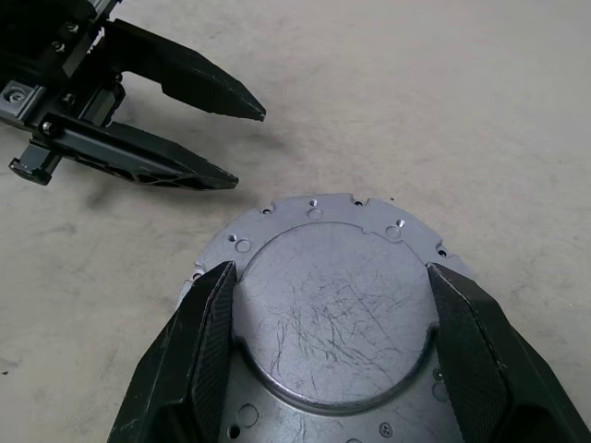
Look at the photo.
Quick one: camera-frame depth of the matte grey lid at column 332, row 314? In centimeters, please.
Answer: Around 9.7 cm.
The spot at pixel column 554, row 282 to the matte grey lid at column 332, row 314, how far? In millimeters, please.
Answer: Around 90 mm.
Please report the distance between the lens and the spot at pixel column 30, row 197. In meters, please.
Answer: Around 0.157 m.
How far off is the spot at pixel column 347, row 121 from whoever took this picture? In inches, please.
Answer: Around 7.1 in.
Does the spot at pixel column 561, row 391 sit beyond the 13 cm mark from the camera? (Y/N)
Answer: N.
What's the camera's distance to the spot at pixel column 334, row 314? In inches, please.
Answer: Around 3.8 in.
